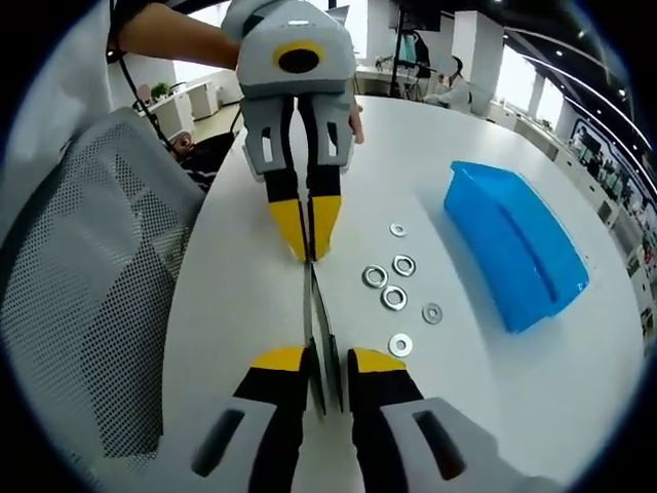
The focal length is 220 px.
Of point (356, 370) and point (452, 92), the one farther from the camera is point (452, 92).
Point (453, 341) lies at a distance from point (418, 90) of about 2355 millimeters.
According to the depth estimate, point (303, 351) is 99 millimeters from the camera.
